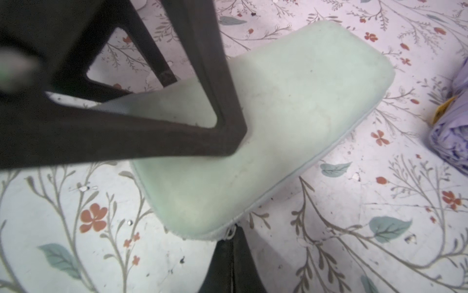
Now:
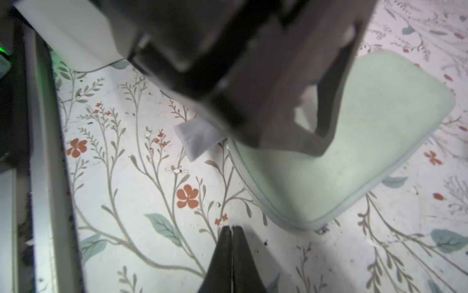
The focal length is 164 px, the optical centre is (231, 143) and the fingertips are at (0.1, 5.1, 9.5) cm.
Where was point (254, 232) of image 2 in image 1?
[169, 249]
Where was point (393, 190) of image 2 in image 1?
[334, 180]
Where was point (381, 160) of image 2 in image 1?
[302, 147]
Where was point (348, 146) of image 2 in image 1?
[262, 135]
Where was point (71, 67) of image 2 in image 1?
out of view
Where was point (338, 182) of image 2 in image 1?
[239, 181]
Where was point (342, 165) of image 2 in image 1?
[249, 159]
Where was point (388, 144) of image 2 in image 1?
[312, 127]
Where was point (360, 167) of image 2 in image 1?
[272, 158]
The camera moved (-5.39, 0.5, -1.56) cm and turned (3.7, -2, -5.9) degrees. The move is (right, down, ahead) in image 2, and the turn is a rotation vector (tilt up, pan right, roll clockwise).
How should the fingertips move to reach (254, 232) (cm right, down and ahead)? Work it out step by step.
Match in image 1: (169, 249)
Lens distortion: small
With the camera's turn undone = (169, 249) rotated by (-3.7, 2, 5.9) degrees = (162, 256)
Disparity in x = 162 - 254 = -92 px
Pixels from centre = 162 - 231 = -69 px
Depth = (focal length × move right - pixels from centre × move ahead) / disparity = (164 × (-5.39) - (-69) × (-1.56)) / (-92) = (-883.96 - 107.64) / (-92) = -991.6 / (-92) = 10.8 cm
Right of the camera ≈ 1.5 cm
Down from the camera ≈ 5.4 cm
From the fingertips = (right, down, depth) - fingertips = (1.5, 5.4, 10.8) - (0.1, 5.1, 9.5) = (1.4, 0.3, 1.3) cm
Would closing now pinch that exact spot? maybe
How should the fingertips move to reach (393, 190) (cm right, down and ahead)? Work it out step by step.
Match in image 1: (334, 180)
Lens distortion: small
With the camera's turn undone = (334, 180) rotated by (-3.7, 2, 5.9) degrees = (339, 204)
Disparity in x = 339 - 393 = -54 px
Pixels from centre = 339 - 231 = 108 px
Depth = (focal length × move right - pixels from centre × move ahead) / disparity = (164 × (-5.39) - 108 × (-1.56)) / (-54) = (-883.96 - (-168.48)) / (-54) = -715.48 / (-54) = 13.2 cm
Right of the camera ≈ 13.1 cm
Down from the camera ≈ 3.6 cm
From the fingertips = (right, down, depth) - fingertips = (13.1, 3.6, 13.2) - (0.1, 5.1, 9.5) = (13.0, -1.5, 3.7) cm
Would closing now pinch that exact spot? no
